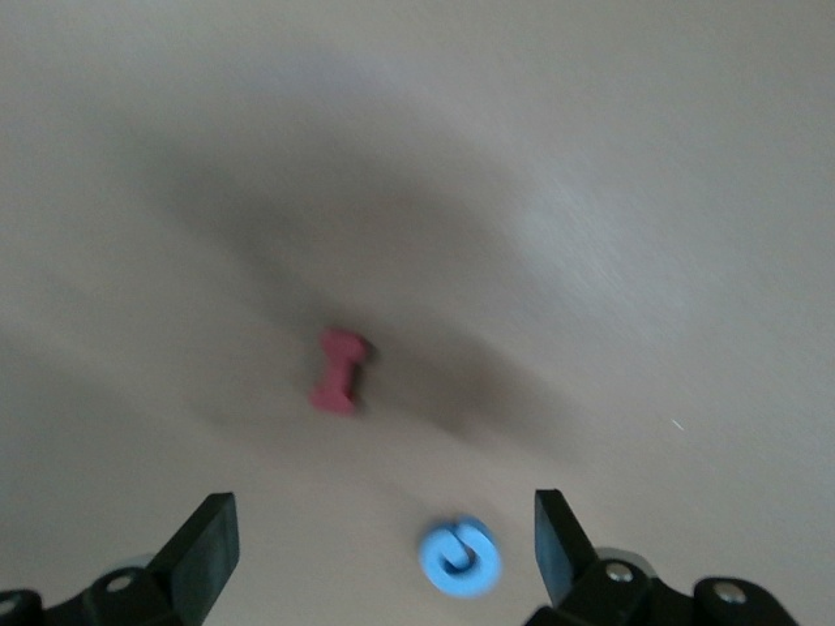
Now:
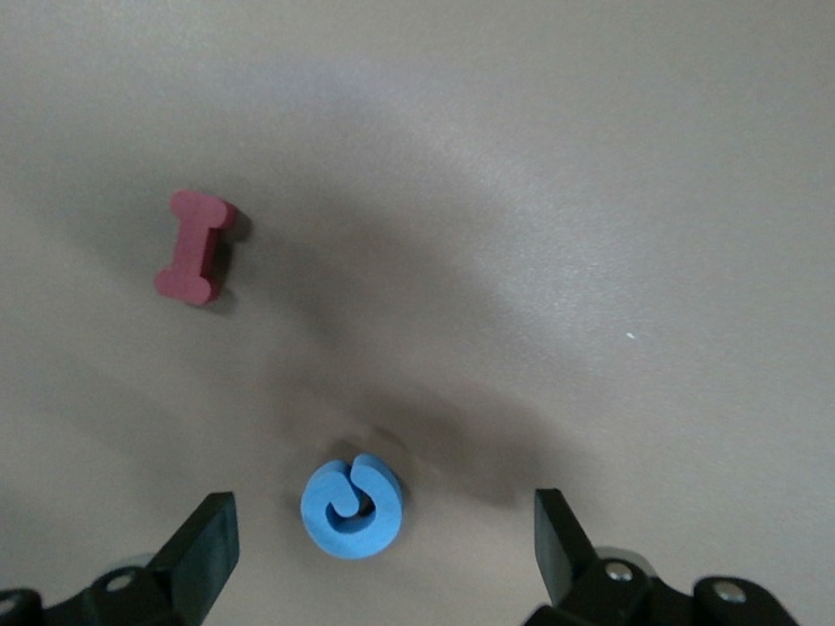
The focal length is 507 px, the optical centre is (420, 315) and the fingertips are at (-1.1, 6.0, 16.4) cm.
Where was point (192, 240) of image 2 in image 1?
[338, 371]
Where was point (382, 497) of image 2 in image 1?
[482, 549]
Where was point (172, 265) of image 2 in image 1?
[324, 389]
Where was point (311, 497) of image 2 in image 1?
[427, 550]
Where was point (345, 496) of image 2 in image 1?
[454, 549]
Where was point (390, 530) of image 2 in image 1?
[491, 574]
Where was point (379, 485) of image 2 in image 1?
[478, 539]
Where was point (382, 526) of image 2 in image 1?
[485, 571]
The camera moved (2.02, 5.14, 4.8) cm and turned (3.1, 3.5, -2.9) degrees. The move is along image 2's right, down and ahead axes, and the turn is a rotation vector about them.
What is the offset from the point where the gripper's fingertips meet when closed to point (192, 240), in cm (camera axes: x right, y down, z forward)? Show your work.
Match in image 1: (338, 371)
Lens distortion: small
Without the rotation = (338, 371) rotated by (-3.1, -3.5, 2.9) degrees = (302, 395)
Parallax in y = 395 − 240 = 155 px
Pixels from centre = 395 − 315 = 80 px
Depth = (focal length × move down − pixels from centre × move ahead) / parallax = (507 × 5.14 − 80 × 4.8) / 155 = (2605.98 − 384) / 155 = 2221.98 / 155 = 14.3 cm
Right of the camera = (x − centre x) × depth / focal length = (192 − 420) × 14.3 / 507 = -6.4 cm
Down from the camera = (y − centre y) × depth / focal length = (240 − 315) × 14.3 / 507 = -2.1 cm
From the fingertips = (right, down, depth) − fingertips = (-6.4, -2.1, 14.3) − (-1.1, 6.0, 16.4) = (-5.3, -8.1, -2.1) cm
Is that point where the fingertips would close? no
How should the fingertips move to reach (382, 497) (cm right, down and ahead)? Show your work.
Match in image 1: (482, 549)
Lens distortion: small
Without the rotation = (482, 549) rotated by (-3.1, -3.5, 2.9) degrees = (439, 584)
Parallax in y = 584 − 497 = 87 px
Pixels from centre = 584 − 315 = 269 px
Depth = (focal length × move down − pixels from centre × move ahead) / parallax = (507 × 5.14 − 269 × 4.8) / 87 = (2605.98 − 1291.2) / 87 = 1314.78 / 87 = 15.1 cm
Right of the camera = (x − centre x) × depth / focal length = (382 − 420) × 15.1 / 507 = -1.1 cm
Down from the camera = (y − centre y) × depth / focal length = (497 − 315) × 15.1 / 507 = 5.4 cm
From the fingertips = (right, down, depth) − fingertips = (-1.1, 5.4, 15.1) − (-1.1, 6.0, 16.4) = (0.0, -0.6, -1.3) cm
Is that point where the fingertips would close? yes
